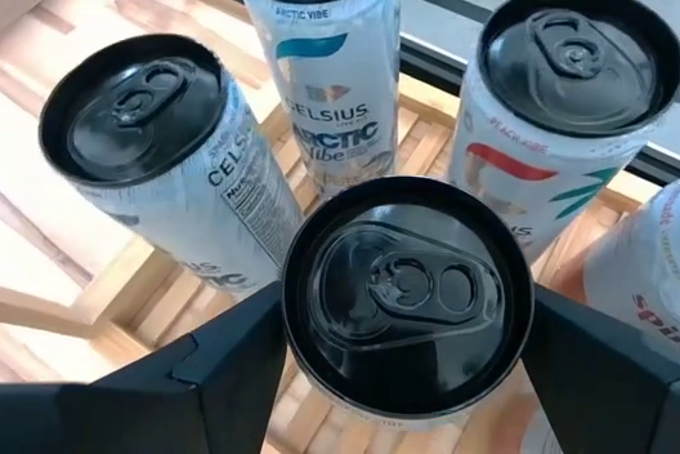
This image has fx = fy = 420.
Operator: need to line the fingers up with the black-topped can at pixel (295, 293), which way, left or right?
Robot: Left, I think.
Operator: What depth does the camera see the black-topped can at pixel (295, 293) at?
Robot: I'd estimate 9.9 cm.
